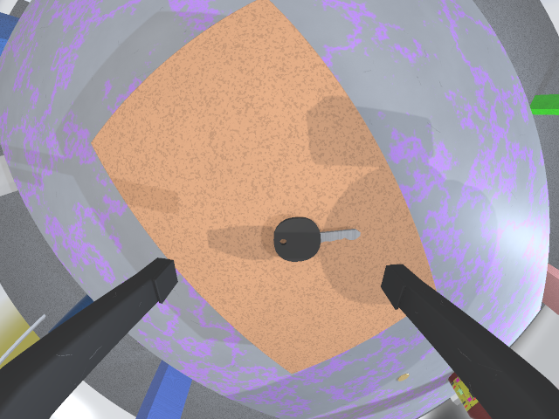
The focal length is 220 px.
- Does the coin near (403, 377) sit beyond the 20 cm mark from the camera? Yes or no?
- yes
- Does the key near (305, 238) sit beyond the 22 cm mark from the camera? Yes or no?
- no
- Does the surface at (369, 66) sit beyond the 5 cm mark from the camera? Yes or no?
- yes
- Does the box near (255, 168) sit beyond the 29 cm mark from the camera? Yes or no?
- no
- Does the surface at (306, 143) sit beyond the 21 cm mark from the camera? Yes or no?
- no
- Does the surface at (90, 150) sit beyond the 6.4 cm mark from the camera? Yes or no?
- yes
